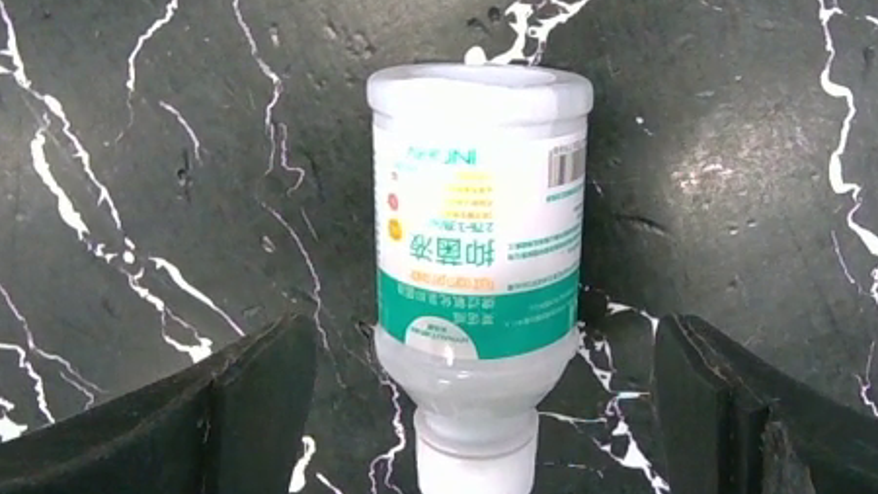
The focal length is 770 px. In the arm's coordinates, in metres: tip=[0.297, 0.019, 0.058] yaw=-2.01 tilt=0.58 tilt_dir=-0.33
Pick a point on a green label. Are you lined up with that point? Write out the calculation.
Green label: at (525, 321)
Spot straight below the gripper: (483, 322)
Error right in the image ≈ 0.008 m
Error up in the image ≈ 0.000 m
Image right, in the arm's axes = (cos(yaw), sin(yaw)) = (cos(-2.01), sin(-2.01)) = (-0.425, -0.905)
Image up, in the arm's axes = (-sin(yaw), cos(yaw)) = (0.905, -0.425)
Move = error right · image right + error up · image up = 0.008 · (-0.425, -0.905) + 0.000 · (0.905, -0.425) = (-0.003, -0.007) m
Goal = tip + move = (0.297, 0.019) + (-0.003, -0.007) = (0.294, 0.012) m
Distance to move = √((-0.003)² + (-0.007)²) = 0.008 m
Lined up (within 0.02 m)? 0.008 < 0.02, so yes
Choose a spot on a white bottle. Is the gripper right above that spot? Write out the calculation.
White bottle: at (480, 145)
Spot straight below the gripper: (483, 322)
Error right in the image ≈ 0.000 m
Error up in the image ≈ 0.035 m
Image right, in the arm's axes = (cos(yaw), sin(yaw)) = (cos(-2.01), sin(-2.01)) = (-0.425, -0.905)
Image up, in the arm's axes = (-sin(yaw), cos(yaw)) = (0.905, -0.425)
Move = error right · image right + error up · image up = 0.000 · (-0.425, -0.905) + 0.035 · (0.905, -0.425) = (0.032, -0.015) m
Goal = tip + move = (0.297, 0.019) + (0.032, -0.015) = (0.329, 0.004) m
Distance to move = √(0.032² + (-0.015)²) = 0.035 m
Lined up (within 0.02 m)? 0.035 ≥ 0.02, so no
